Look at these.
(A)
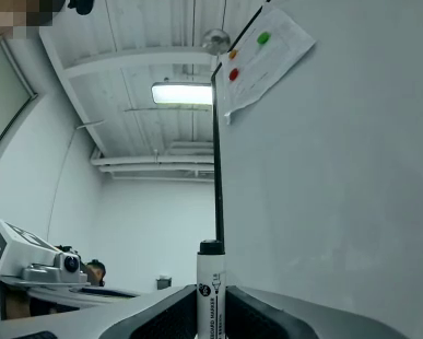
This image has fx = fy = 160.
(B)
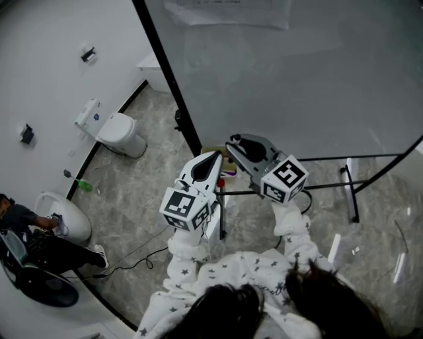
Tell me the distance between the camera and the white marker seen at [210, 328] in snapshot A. 69 mm
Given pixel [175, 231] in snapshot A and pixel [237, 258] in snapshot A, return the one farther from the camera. pixel [175, 231] in snapshot A
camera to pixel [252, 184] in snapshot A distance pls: 211 mm
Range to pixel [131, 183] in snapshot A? 2341 mm
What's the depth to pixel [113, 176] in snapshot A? 2319 mm
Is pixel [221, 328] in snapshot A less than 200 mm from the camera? yep
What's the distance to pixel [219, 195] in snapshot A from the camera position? 279 mm
